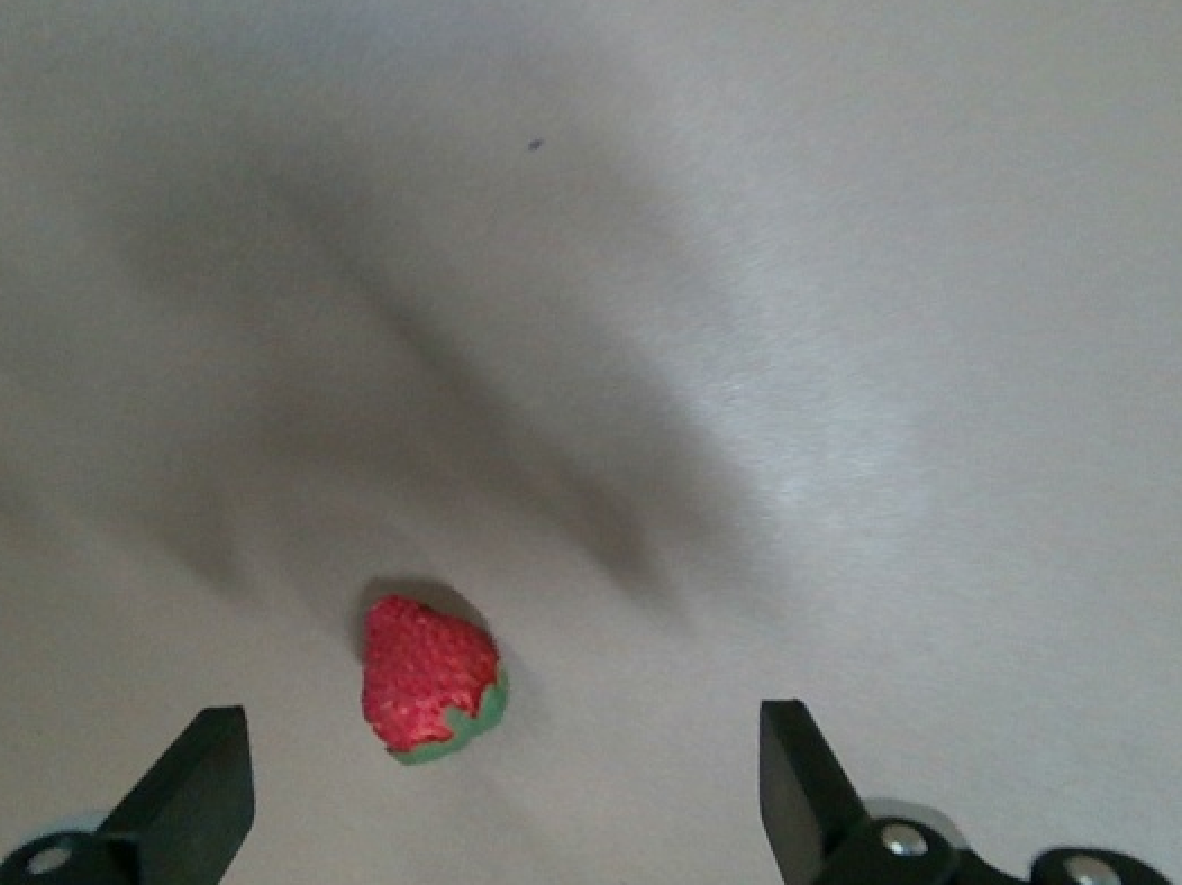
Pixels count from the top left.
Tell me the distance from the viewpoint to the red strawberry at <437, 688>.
6.9 in or so.
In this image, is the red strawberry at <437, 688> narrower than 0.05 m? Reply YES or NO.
YES
